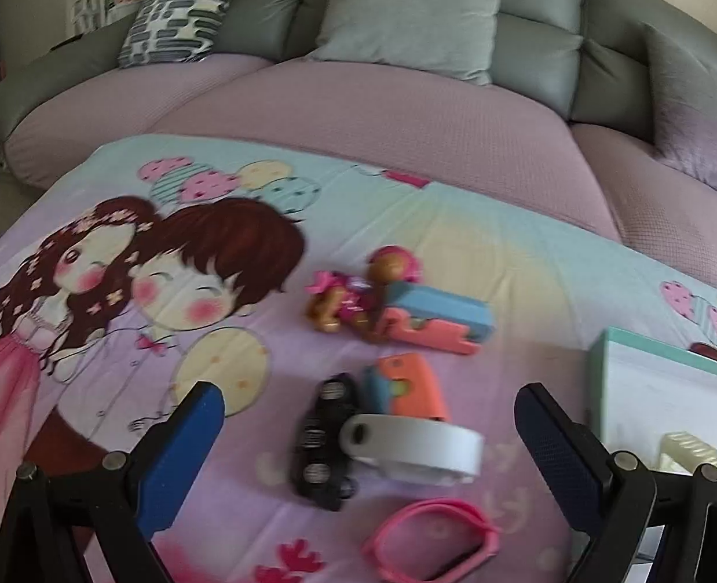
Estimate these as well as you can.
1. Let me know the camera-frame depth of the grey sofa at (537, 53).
25.5 inches or so.
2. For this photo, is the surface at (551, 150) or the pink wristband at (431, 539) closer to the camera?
The pink wristband at (431, 539), it seems.
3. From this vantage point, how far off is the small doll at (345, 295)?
It's roughly 8.4 inches from the lens.
